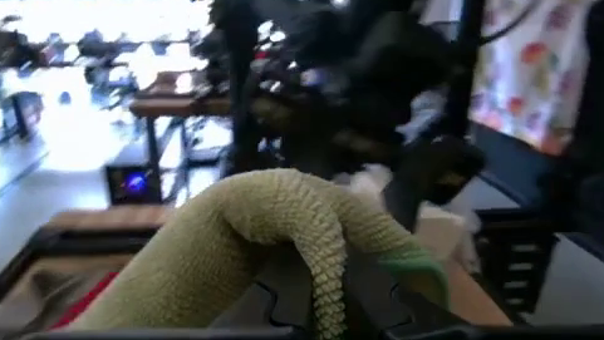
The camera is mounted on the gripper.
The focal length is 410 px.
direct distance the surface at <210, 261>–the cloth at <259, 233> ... 0.014 metres
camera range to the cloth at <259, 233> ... 0.093 metres
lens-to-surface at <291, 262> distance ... 0.083 metres
